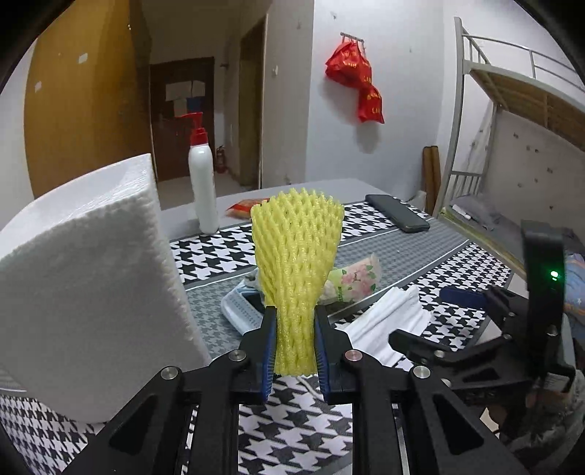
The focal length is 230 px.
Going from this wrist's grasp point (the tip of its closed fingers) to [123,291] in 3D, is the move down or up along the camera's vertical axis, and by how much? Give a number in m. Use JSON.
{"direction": "up", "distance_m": 0.018}

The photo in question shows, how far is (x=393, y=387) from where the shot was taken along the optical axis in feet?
0.20

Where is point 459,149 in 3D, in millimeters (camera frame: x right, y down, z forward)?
(1676, -1065, 1643)

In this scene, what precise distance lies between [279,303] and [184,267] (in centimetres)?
22.2

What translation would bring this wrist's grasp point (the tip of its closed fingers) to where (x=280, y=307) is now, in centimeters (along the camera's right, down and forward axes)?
(-0.7, -0.7, -1.4)

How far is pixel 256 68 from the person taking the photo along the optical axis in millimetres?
1956

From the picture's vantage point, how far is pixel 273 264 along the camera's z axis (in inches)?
5.04

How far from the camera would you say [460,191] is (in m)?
1.34

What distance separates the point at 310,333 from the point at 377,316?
115mm

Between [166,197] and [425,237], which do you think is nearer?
[425,237]

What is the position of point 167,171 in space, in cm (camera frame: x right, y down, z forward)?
(-210.7, -138.5, 313.5)

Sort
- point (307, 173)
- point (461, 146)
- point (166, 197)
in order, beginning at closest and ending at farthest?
point (307, 173) < point (461, 146) < point (166, 197)

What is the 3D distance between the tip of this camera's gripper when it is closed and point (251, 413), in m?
0.10

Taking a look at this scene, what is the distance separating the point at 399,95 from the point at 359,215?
1.69 m

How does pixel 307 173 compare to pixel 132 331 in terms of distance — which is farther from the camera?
pixel 307 173

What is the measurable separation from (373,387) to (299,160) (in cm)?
153.7

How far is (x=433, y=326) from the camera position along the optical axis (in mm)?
214

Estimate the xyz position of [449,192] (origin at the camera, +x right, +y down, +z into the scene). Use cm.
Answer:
(114.5, -45.7, 132.4)

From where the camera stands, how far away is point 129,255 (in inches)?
2.94

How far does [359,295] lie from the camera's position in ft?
0.68

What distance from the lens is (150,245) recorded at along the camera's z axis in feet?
0.26

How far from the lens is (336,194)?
0.53 metres

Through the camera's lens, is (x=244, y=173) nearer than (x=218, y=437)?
No

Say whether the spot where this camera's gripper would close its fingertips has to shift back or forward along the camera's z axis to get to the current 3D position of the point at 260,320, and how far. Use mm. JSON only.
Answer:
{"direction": "forward", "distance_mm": 65}

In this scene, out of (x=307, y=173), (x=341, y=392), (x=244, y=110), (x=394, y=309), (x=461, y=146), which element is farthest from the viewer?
(x=244, y=110)

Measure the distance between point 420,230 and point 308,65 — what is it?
1.29 metres

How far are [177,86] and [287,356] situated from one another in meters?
3.97
